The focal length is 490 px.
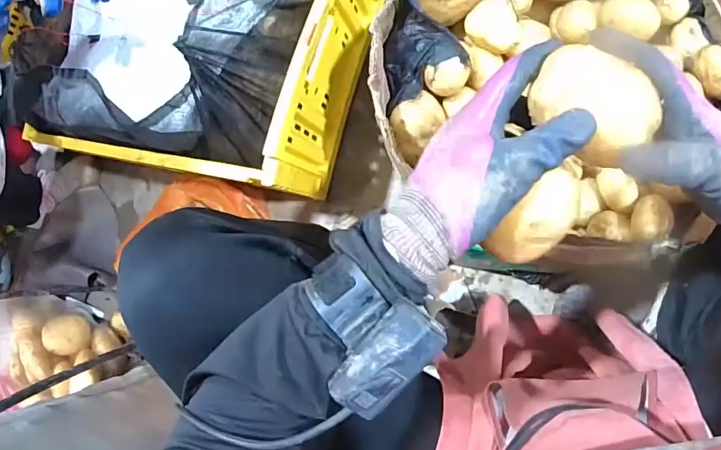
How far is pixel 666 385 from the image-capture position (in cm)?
39.6

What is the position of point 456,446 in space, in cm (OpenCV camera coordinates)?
(7.7, 19.6, 39.2)

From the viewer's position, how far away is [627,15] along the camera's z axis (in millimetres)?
492

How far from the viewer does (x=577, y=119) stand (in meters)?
0.266

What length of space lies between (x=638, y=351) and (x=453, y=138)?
14.35 inches

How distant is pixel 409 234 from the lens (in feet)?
0.925

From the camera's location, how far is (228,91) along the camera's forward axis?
591 mm

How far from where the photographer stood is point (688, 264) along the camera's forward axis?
1.816ft

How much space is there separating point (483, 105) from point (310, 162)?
46.3 centimetres

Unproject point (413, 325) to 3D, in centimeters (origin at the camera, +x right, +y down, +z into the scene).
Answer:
(2.7, 5.2, 24.9)

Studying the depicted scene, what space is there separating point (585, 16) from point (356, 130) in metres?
0.425

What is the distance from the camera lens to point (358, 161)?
0.846 meters

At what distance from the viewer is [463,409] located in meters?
0.425

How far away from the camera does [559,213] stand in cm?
29.5

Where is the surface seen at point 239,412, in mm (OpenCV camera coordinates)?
(-82, 113, 285)
